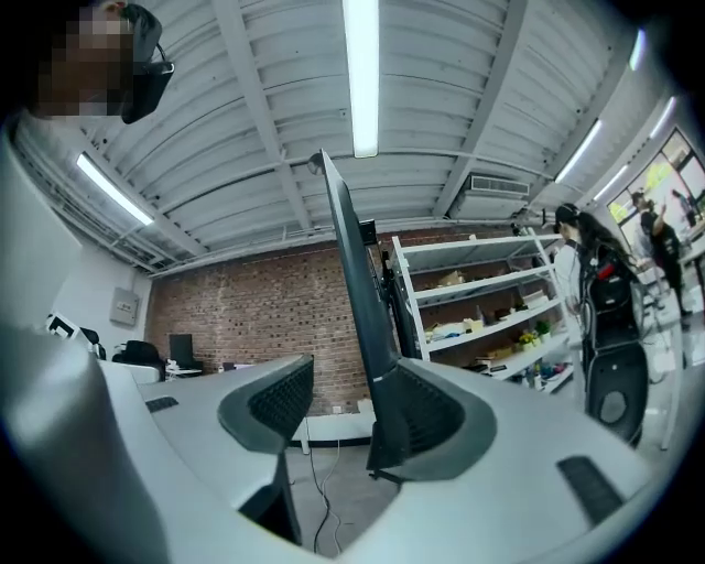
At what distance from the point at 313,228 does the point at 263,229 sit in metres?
0.84

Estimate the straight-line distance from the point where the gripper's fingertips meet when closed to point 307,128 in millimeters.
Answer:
1800

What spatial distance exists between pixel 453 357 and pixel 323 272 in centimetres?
184.0

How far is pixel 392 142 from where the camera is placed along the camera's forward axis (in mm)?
1382

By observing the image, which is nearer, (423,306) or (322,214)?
(423,306)

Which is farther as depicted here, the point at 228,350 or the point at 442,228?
the point at 442,228

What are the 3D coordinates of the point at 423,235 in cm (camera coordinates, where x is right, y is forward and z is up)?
(98.7, 221.7, 62.0)

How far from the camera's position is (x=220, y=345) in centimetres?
175.0

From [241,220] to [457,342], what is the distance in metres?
2.89

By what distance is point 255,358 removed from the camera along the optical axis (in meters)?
1.70

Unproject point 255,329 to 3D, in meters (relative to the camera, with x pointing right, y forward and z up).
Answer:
(-1.222, 1.828, -0.633)

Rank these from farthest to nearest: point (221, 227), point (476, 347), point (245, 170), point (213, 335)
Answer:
point (221, 227) → point (213, 335) → point (476, 347) → point (245, 170)

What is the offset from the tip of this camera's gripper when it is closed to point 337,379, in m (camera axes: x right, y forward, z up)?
(-0.168, 1.504, -1.025)

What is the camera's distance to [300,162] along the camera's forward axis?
1.49 m

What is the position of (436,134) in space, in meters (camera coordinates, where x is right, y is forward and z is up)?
(0.853, 1.286, 1.485)

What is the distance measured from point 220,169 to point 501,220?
3990 millimetres

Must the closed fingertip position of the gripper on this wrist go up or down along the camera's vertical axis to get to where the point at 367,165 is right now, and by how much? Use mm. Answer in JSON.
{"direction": "up", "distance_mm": 1307}

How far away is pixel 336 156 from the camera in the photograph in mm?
1493

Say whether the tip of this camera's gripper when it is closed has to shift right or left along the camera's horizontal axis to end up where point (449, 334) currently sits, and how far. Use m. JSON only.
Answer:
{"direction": "right", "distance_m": 0.813}

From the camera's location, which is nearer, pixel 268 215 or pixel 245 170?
pixel 245 170

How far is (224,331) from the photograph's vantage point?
1821mm

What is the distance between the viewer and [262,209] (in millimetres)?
1962

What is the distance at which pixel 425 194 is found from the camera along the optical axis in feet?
6.88

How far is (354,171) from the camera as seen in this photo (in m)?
1.68

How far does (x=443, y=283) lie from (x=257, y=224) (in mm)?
2575

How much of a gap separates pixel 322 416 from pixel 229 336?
1.50 meters

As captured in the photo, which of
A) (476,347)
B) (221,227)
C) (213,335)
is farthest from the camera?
(221,227)
